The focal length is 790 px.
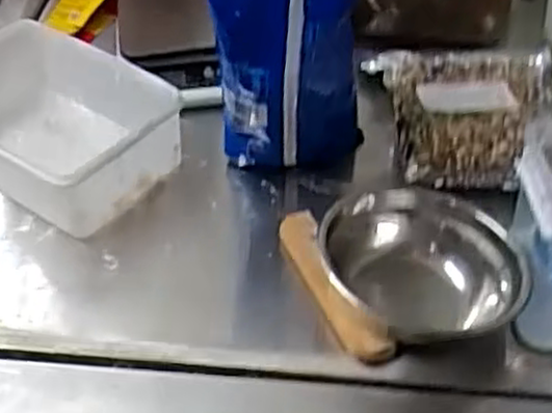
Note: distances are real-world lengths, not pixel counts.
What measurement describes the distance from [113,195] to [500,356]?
34.2cm

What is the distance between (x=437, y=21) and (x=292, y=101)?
249 millimetres

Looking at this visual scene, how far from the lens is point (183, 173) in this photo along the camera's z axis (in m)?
0.73

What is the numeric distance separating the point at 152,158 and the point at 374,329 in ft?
0.85

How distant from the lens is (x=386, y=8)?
80.7 centimetres

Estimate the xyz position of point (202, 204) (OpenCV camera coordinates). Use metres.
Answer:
(-0.066, -0.001, 0.702)

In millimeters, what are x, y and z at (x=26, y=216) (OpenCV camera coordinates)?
(-221, 8, 683)

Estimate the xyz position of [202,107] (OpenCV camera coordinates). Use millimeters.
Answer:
(-74, -98, 785)

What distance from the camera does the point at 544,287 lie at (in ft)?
1.87

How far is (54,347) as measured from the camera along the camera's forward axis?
58.4cm

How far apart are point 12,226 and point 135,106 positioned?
0.530ft

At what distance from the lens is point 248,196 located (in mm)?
702

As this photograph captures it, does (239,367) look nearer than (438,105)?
Yes

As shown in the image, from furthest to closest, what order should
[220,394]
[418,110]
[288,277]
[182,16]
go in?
[182,16] > [418,110] > [288,277] > [220,394]

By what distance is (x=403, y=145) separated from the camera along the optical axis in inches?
27.30

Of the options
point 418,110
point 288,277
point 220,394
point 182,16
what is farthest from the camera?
point 182,16

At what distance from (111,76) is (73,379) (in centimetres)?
29.9

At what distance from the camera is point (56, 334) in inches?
23.28

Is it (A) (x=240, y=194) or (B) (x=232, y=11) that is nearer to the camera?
(B) (x=232, y=11)

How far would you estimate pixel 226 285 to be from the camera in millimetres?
644

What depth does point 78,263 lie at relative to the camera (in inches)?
25.71

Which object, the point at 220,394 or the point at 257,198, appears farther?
the point at 257,198

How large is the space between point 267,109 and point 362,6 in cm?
22.8
